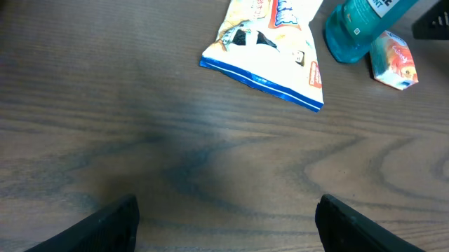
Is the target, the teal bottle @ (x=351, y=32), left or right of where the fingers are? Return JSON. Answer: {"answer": "right"}
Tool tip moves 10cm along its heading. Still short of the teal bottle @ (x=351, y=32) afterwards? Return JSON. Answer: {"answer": true}
